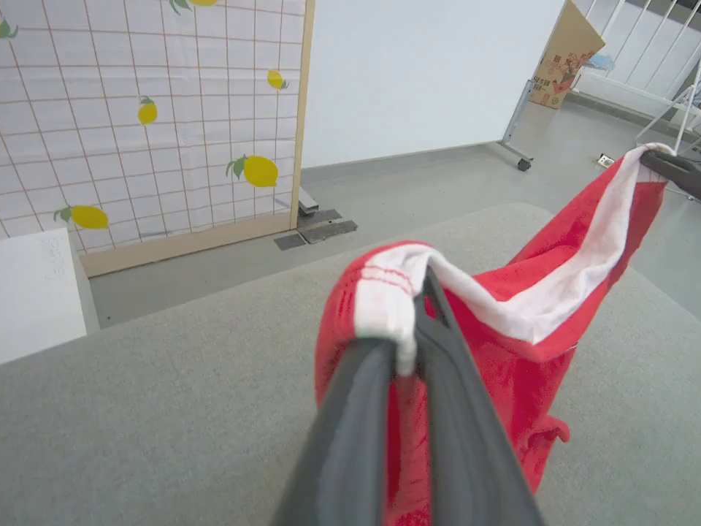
Query: How far off is the surface at [151, 261] from whoever took this picture in meters? Roughly is fine.
Result: 0.85 meters
Query: Q: distance between the surface at [401, 82] and the surface at [42, 321] in meters? Roughly is fine.
Result: 1.04 meters
Query: How far away from the viewer does the surface at [607, 156] sit in meters? Roughly is fine.
Result: 1.88 meters
